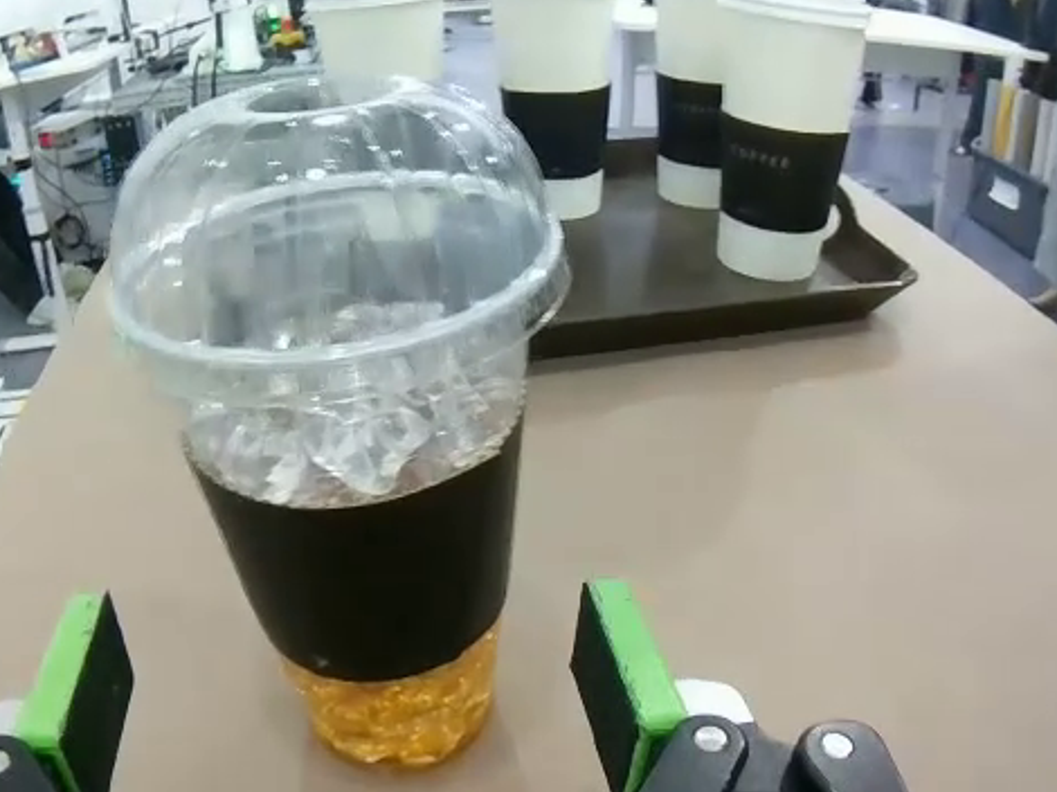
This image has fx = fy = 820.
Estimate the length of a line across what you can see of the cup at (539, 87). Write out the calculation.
Actual size ≈ 7.0 cm
Edge pixels: (501, 84), (609, 94)
Size in the image = sqrt((609 - 501)^2 + (94 - 84)^2) = 108 px
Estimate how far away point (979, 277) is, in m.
0.454
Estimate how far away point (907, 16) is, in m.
1.896
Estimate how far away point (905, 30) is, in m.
1.662
